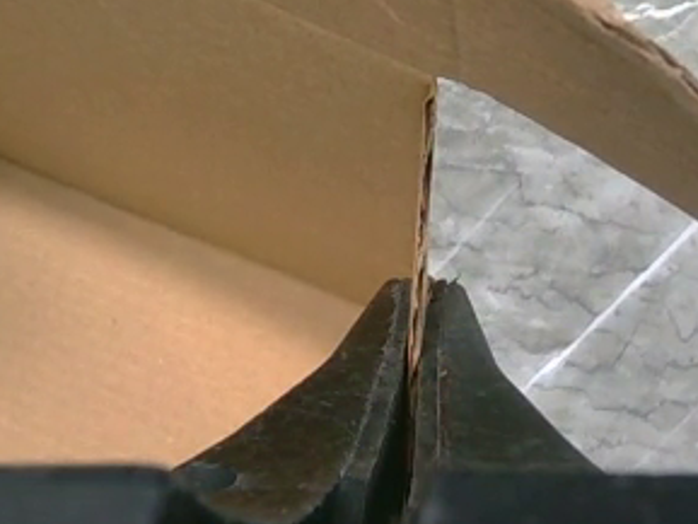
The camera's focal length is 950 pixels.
What is the depth value of the spot at pixel (397,129)? Use a full sentence.
The distance from the camera to the spot at pixel (397,129) is 142 millimetres.
Compute the depth of the spot at pixel (365,363) in camera coordinates. Use a full sentence.
The spot at pixel (365,363) sits 108 millimetres from the camera.
How far off is the spot at pixel (397,129) from the spot at pixel (571,498)? Use a full sentence.
The distance separating the spot at pixel (571,498) and the spot at pixel (397,129) is roughly 112 millimetres.
More than 470 millimetres between the camera and the spot at pixel (452,206)? Write 1 for yes and 0 for no.
0
Depth check: which is nearer the camera, the spot at pixel (648,421) or the spot at pixel (213,105)? Use a full sentence.
Between the spot at pixel (648,421) and the spot at pixel (213,105), the one that comes first in depth is the spot at pixel (213,105).
Let me know the depth of the spot at pixel (230,373). Use a full sentence.
The distance between the lens and the spot at pixel (230,373) is 246 millimetres.
Depth of the spot at pixel (571,498) from the viewer? Use a full sentence.
The z-distance from the camera to the spot at pixel (571,498) is 33 millimetres.
